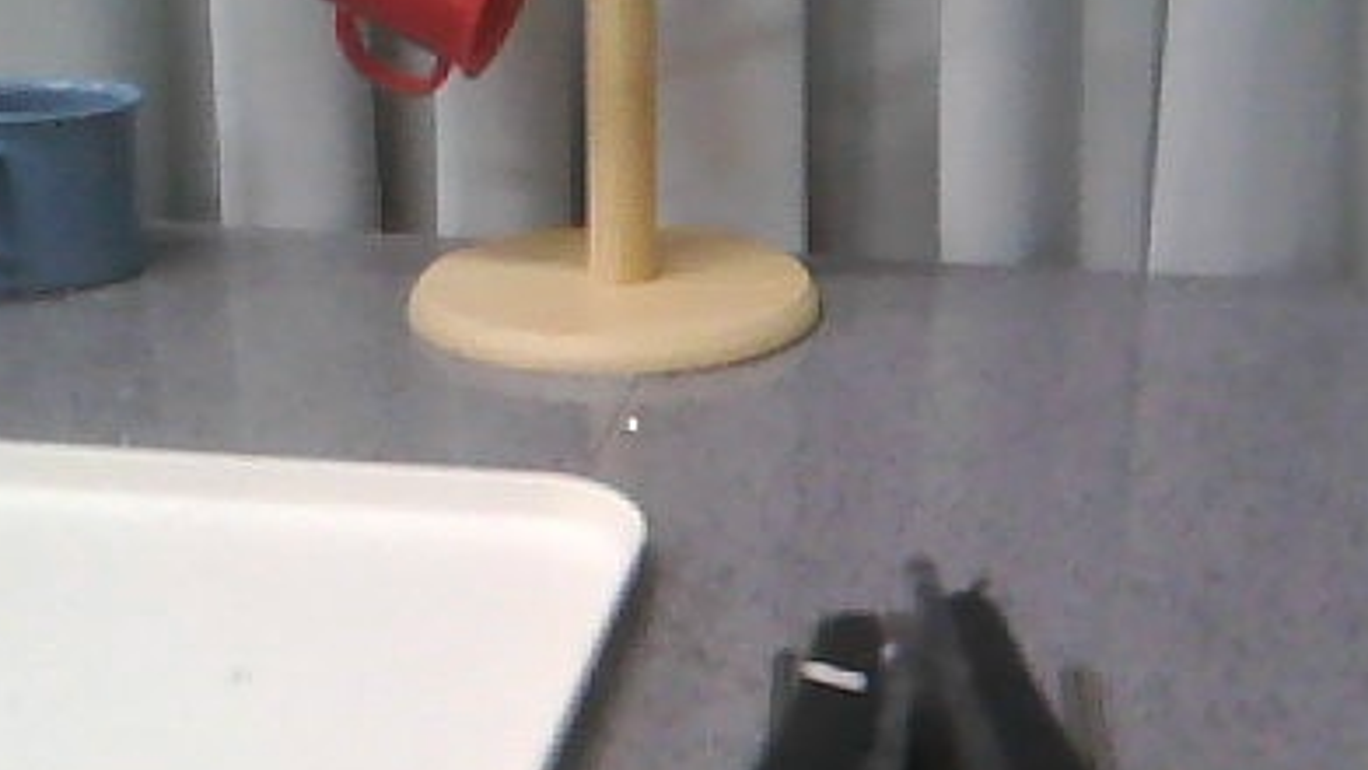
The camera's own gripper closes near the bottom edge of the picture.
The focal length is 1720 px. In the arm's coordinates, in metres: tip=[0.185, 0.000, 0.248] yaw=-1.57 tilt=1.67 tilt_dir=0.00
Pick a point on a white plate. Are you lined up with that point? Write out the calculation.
White plate: pixel (169, 743)
Spot straight below the gripper: below the picture
Gap right in the picture: about -0.156 m
Gap up in the picture: about 0.212 m
Picture right, in the arm's axes = (cos(yaw), sin(yaw)) = (cos(-1.57), sin(-1.57)) = (0.001, -1.000)
Picture up, in the arm's axes = (-sin(yaw), cos(yaw)) = (1.000, 0.001)
Move = gap right * picture right + gap up * picture up = -0.156 * (0.001, -1.000) + 0.212 * (1.000, 0.001) = (0.212, 0.156) m
Target = tip + move = (0.185, 0.000) + (0.212, 0.156) = (0.397, 0.156) m
Length of the move = sqrt(0.212^2 + 0.156^2) = 0.263 m
Lined up (within 0.02 m)? 0.263 >= 0.02, so no
